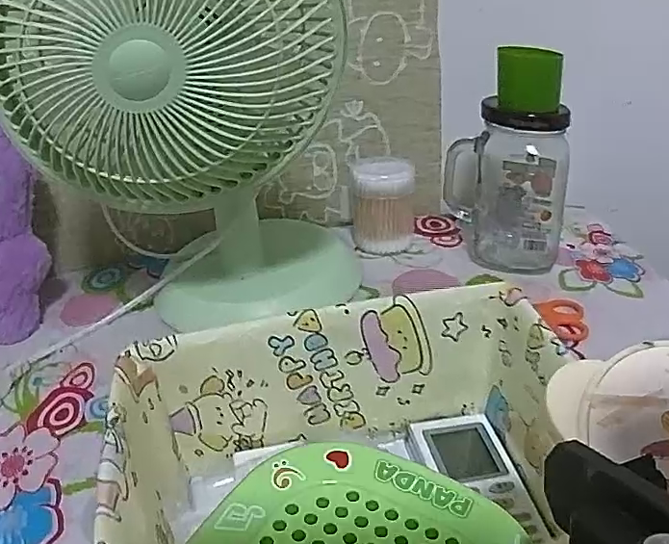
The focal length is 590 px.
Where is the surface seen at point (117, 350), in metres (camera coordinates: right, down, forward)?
(-0.167, 0.056, 0.434)

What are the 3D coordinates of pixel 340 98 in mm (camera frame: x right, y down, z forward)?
(6, -167, 549)

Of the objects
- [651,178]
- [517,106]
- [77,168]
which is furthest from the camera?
[651,178]

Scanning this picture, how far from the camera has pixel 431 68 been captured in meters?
0.549

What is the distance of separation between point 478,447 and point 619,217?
0.492m

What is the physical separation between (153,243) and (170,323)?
14.1cm

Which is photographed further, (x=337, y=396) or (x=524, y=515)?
(x=337, y=396)

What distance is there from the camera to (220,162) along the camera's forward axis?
33.8 centimetres

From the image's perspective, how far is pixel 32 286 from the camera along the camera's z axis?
1.529ft

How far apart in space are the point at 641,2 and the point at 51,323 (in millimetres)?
675

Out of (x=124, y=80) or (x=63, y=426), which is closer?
(x=124, y=80)

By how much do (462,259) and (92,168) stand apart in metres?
0.320

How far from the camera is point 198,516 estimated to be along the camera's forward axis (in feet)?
0.916

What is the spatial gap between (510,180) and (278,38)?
0.766 feet

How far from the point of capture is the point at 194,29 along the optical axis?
0.940ft

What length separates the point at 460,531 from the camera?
0.366 ft

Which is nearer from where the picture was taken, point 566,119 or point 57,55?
point 57,55

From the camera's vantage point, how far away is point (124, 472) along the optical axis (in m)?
0.204

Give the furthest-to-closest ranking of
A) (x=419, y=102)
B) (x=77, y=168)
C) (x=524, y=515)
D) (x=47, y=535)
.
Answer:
(x=419, y=102), (x=77, y=168), (x=47, y=535), (x=524, y=515)

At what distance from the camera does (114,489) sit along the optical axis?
0.190 m

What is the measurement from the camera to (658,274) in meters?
0.488

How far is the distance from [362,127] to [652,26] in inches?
13.86

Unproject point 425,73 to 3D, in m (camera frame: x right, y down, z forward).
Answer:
(0.087, -0.196, 0.550)
